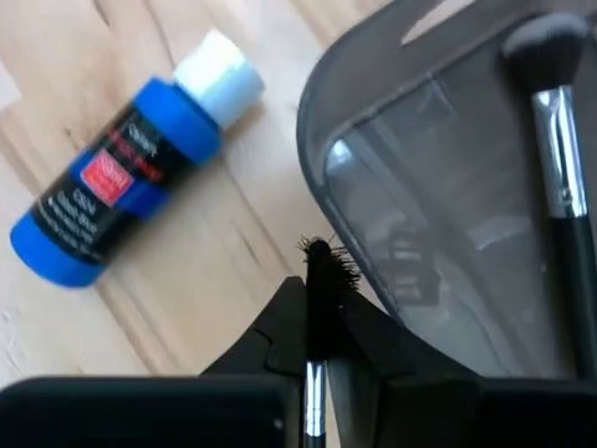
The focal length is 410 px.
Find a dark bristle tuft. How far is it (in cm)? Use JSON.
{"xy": [323, 264], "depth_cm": 10.3}
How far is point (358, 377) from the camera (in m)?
0.07
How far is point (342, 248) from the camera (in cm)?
15.6
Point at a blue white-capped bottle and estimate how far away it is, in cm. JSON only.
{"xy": [128, 157], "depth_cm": 13.0}
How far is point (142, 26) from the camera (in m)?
0.16
